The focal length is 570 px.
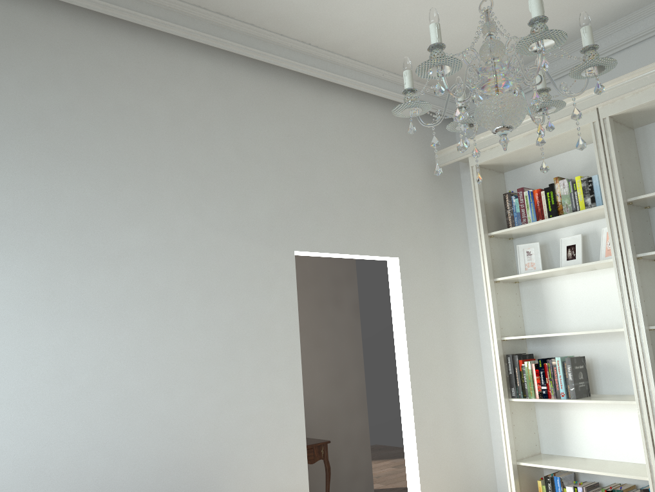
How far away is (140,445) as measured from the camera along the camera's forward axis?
2.74m

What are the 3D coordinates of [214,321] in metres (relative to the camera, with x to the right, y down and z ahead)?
(-0.61, 0.41, 3.10)

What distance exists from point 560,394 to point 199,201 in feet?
8.29

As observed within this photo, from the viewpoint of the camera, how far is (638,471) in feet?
10.8

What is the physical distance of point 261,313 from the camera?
10.8 ft

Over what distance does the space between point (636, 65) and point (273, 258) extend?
2611 mm

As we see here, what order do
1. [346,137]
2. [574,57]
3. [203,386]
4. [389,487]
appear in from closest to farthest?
[574,57] < [203,386] < [346,137] < [389,487]

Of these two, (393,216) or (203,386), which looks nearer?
(203,386)

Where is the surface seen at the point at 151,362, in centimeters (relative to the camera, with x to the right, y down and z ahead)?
(-88, 58, 284)

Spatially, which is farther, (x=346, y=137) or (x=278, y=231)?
(x=346, y=137)

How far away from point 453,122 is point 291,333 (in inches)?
73.0

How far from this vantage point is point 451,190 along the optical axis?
458cm

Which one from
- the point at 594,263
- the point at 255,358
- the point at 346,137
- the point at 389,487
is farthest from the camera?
the point at 389,487

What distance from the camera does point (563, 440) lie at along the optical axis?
388 centimetres

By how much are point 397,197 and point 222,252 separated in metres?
1.52

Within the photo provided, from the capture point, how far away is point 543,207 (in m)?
3.88

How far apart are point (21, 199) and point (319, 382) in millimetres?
3444

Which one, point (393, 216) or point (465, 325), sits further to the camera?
point (465, 325)

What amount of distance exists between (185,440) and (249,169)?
1553 millimetres

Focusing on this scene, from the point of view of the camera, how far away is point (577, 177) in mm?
3699

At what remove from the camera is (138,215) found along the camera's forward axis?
9.66 feet

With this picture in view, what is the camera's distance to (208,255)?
124 inches

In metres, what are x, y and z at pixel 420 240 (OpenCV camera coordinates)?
(0.69, -0.04, 4.25)
